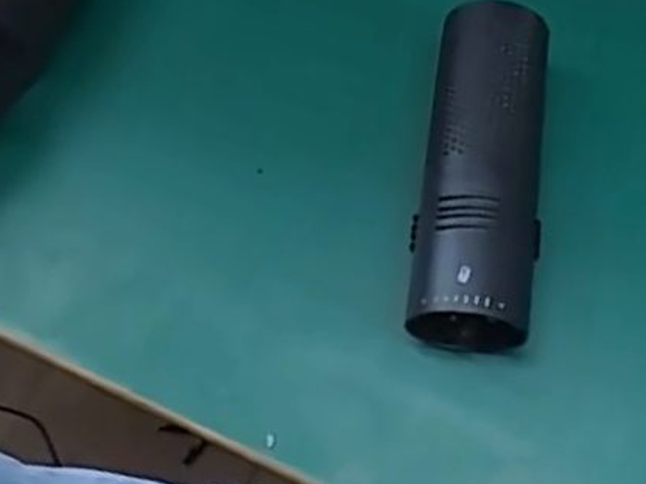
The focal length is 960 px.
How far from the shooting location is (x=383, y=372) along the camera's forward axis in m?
0.458

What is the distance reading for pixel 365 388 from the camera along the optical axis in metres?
0.458

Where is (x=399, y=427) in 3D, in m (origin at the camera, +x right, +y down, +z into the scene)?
(0.036, 0.085, 0.447)

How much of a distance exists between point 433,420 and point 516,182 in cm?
11.6

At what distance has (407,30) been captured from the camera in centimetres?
64.1

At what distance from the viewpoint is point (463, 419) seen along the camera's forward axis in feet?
1.457

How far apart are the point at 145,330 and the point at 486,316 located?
0.566ft

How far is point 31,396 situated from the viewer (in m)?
0.701

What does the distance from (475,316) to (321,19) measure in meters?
0.316

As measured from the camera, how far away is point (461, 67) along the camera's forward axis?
452mm

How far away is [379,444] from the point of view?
0.445 metres

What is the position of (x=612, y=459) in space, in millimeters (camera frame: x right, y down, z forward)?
(131, 99, 428)

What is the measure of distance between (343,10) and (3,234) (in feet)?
0.893

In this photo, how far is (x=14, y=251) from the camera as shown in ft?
1.648

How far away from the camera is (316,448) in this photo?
447 millimetres

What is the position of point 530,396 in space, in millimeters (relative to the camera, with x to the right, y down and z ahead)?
(96, 71, 439)
